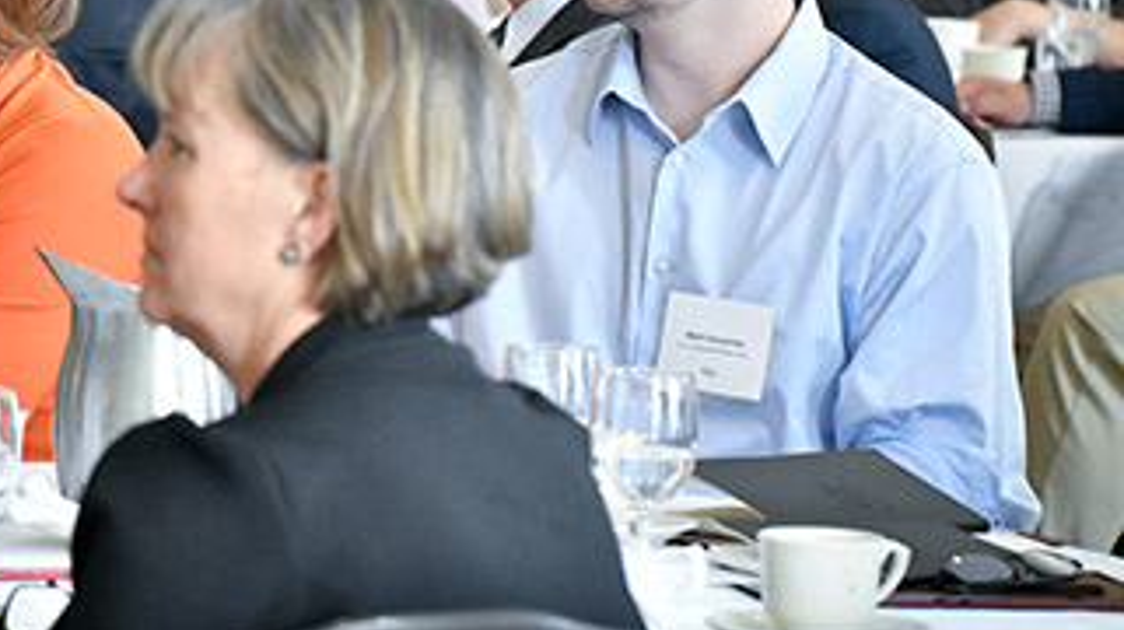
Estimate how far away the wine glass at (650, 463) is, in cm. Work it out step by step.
Edge pixels: (652, 368), (633, 540)
Real span ≈ 13.0 cm
Span in the image = √((652 - 633)² + (540 - 368)²) = 173 px
Focal length ≈ 4820 px
Distance = focal length × real span / span in the image = 4820 × 13.0 / 173 = 362.2 cm
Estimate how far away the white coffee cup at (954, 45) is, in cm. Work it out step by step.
Edge pixels: (925, 17), (956, 81)
Real span ≈ 14.6 cm
Span in the image = √((956 - 925)² + (81 - 17)²) = 71 px
Distance = focal length × real span / span in the image = 4820 × 14.6 / 71 = 991.2 cm
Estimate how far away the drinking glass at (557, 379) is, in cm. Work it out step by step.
Edge pixels: (503, 370), (598, 370)
Real span ≈ 7.5 cm
Span in the image = 598 - 503 = 95 px
Distance = focal length × real span / span in the image = 4820 × 7.5 / 95 = 380.5 cm
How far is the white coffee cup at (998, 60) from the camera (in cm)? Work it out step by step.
Edge pixels: (961, 61), (1026, 64)
Real span ≈ 12.7 cm
Span in the image = √((1026 - 961)² + (64 - 61)²) = 65 px
Distance = focal length × real span / span in the image = 4820 × 12.7 / 65 = 941.8 cm
